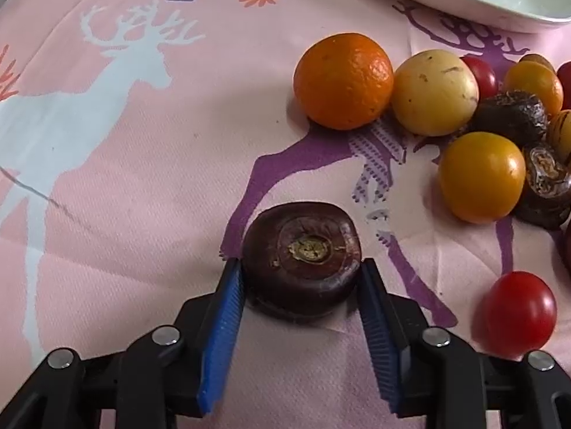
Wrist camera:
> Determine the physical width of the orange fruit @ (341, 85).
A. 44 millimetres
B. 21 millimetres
A. 44 millimetres
